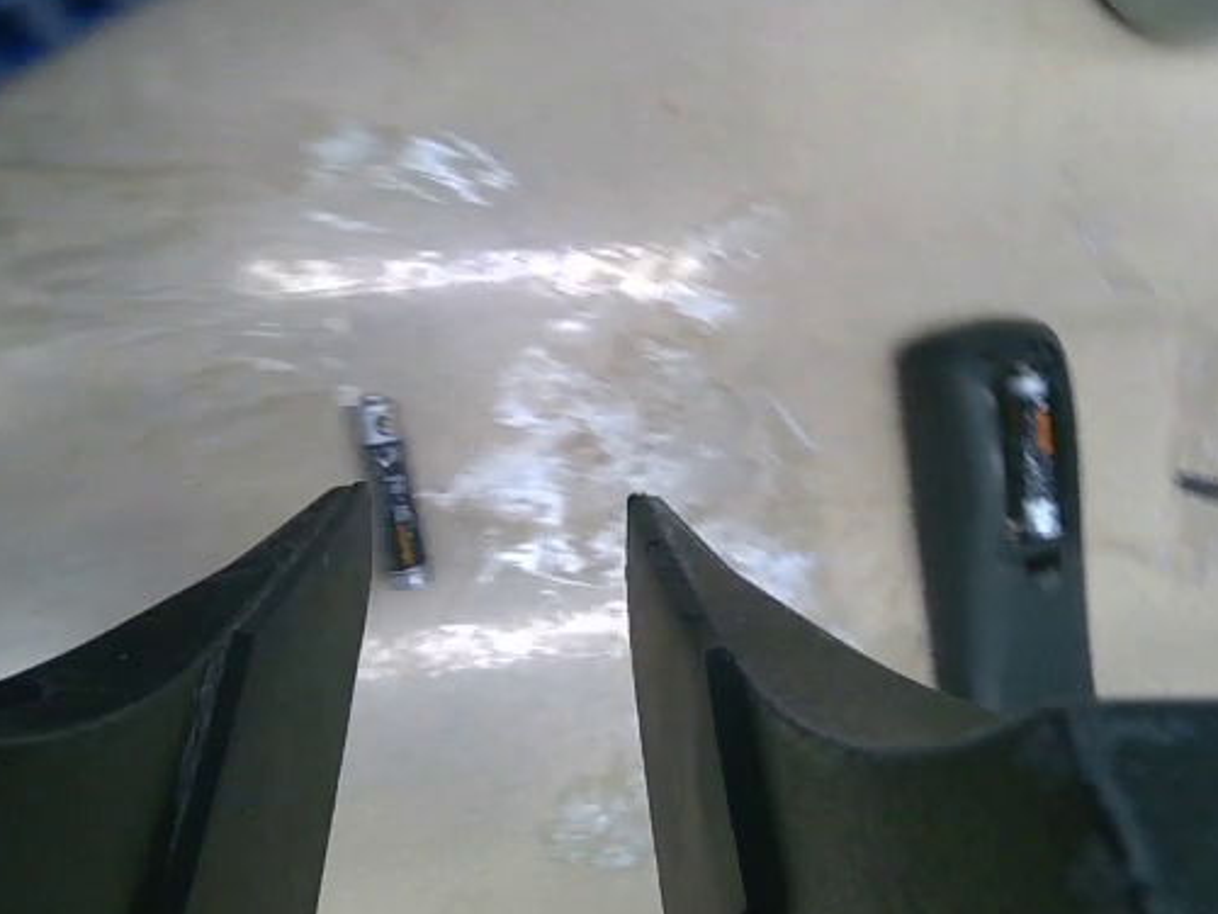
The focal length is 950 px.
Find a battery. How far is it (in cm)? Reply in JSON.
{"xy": [404, 562], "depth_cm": 21.4}
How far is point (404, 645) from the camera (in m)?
0.214
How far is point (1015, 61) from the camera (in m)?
0.269
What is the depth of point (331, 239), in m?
0.210
